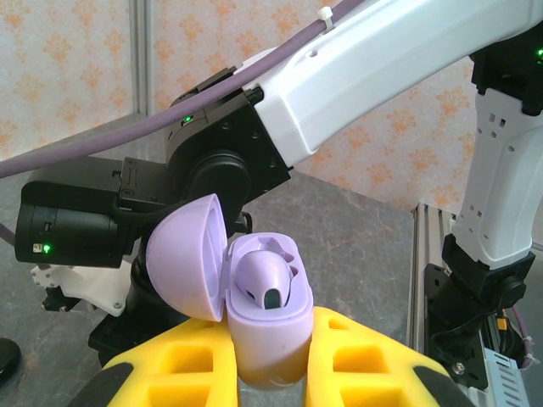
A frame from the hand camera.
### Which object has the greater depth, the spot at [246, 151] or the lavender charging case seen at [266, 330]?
spot at [246, 151]

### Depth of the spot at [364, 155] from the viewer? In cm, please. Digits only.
72.9

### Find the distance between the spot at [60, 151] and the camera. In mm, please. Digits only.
170

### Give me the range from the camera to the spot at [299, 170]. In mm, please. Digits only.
802

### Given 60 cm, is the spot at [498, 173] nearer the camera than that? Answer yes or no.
Yes

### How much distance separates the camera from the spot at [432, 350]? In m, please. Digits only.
0.412

